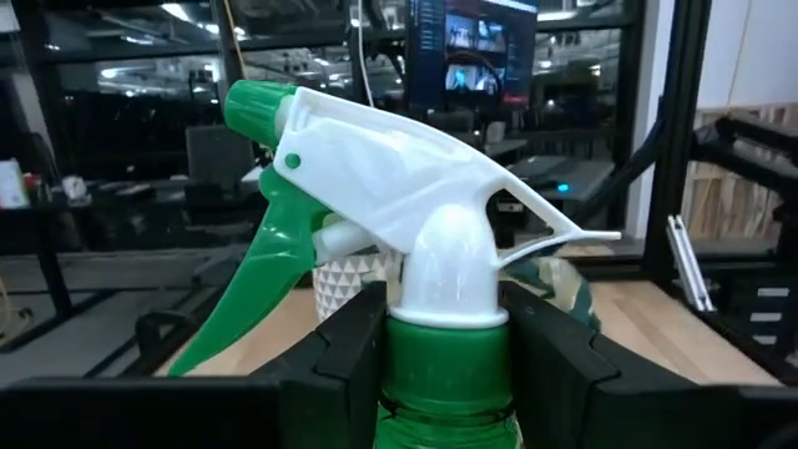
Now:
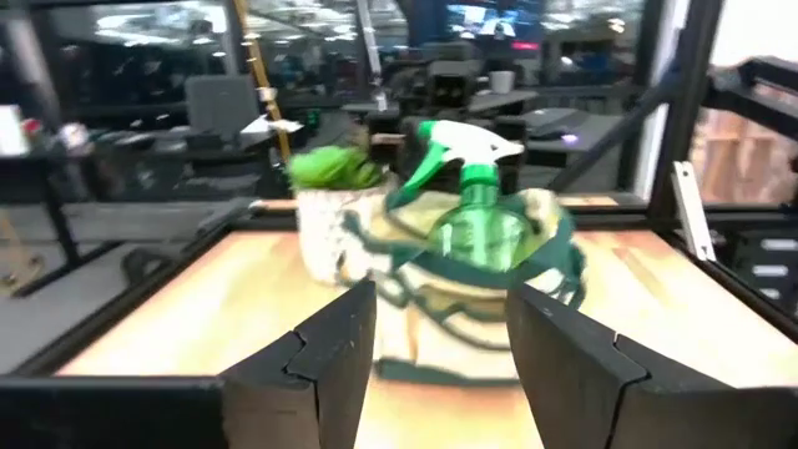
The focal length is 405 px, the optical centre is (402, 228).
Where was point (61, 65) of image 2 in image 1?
[60, 116]
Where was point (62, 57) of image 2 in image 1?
[61, 108]
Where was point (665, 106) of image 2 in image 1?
[654, 163]
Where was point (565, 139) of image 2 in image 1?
[559, 188]
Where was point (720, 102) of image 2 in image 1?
[703, 155]
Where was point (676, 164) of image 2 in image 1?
[669, 217]
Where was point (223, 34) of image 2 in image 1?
[220, 82]
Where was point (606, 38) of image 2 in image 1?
[586, 81]
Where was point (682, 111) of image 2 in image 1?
[670, 165]
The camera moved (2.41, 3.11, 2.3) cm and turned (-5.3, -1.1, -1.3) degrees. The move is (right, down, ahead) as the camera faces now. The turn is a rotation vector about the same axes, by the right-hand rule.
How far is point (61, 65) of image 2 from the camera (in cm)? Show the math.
Same point in image 1: (60, 116)
Lens distortion: small
Corrected for the turn = (60, 116) rotated by (5.3, 1.1, 1.3) degrees = (66, 69)
Parallax in x = 66 - 61 = 5 px, too small to triangulate
Depth by eye ~ 320.5 cm
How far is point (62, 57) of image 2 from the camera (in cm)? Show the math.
Same point in image 1: (61, 108)
Lens distortion: small
Corrected for the turn = (61, 108) rotated by (5.3, 1.1, 1.3) degrees = (66, 60)
Parallax in x = 66 - 62 = 4 px, too small to triangulate
Depth by eye ~ 318.6 cm
